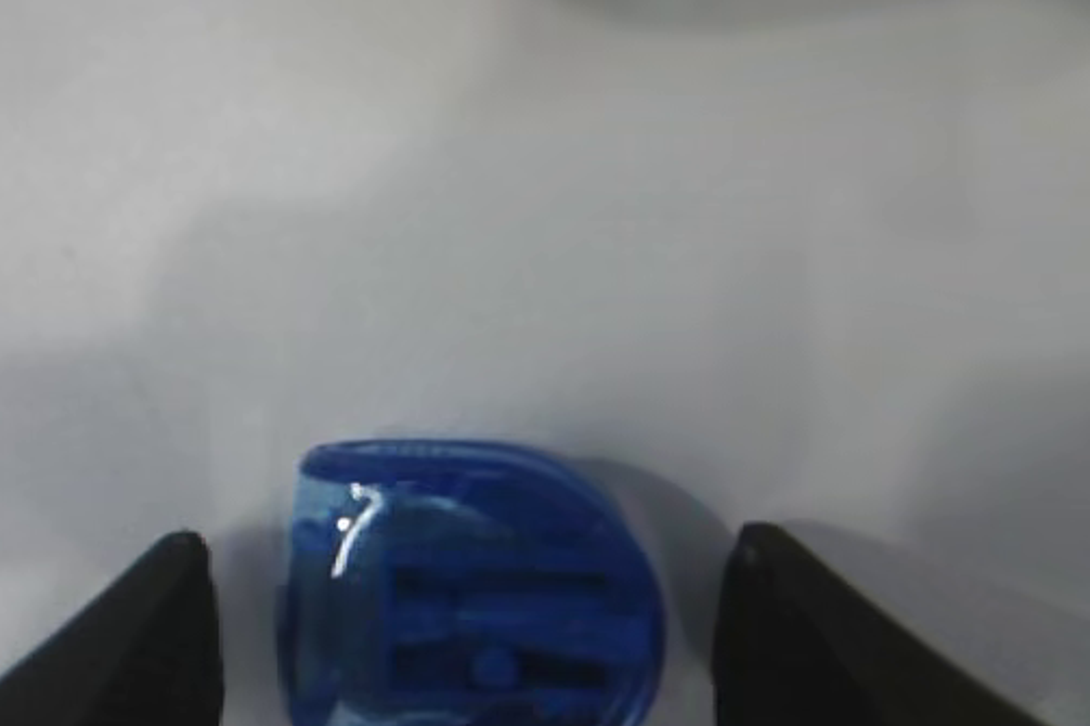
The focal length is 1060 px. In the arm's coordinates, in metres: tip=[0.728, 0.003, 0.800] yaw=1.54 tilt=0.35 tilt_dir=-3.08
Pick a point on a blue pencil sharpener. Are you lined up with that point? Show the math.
Blue pencil sharpener: at (473, 649)
Spot straight below the gripper: (460, 558)
Offset right in the picture: about 0.001 m
Offset up in the picture: about -0.006 m
Picture right, in the arm's axes = (cos(yaw), sin(yaw)) = (cos(1.54), sin(1.54)) = (0.031, 1.000)
Picture up, in the arm's axes = (-sin(yaw), cos(yaw)) = (-1.000, 0.031)
Move = offset right * picture right + offset up * picture up = 0.001 * (0.031, 1.000) + (-0.006) * (-1.000, 0.031) = (0.006, 0.001) m
New position = tip + move = (0.728, 0.003) + (0.006, 0.001) = (0.734, 0.004) m
Distance to move = sqrt(0.006^2 + 0.001^2) = 0.006 m
Lined up (within 0.02 m)? 0.006 < 0.02, so yes
